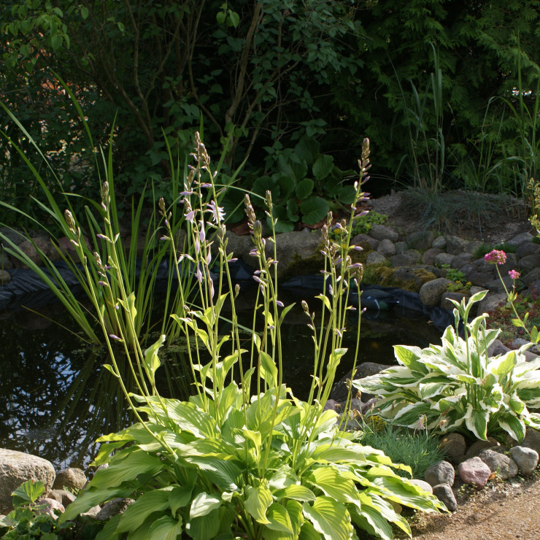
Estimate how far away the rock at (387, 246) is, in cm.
574.6
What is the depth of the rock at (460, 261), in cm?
525.4
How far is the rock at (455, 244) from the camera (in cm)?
546.9
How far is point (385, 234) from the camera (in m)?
5.94
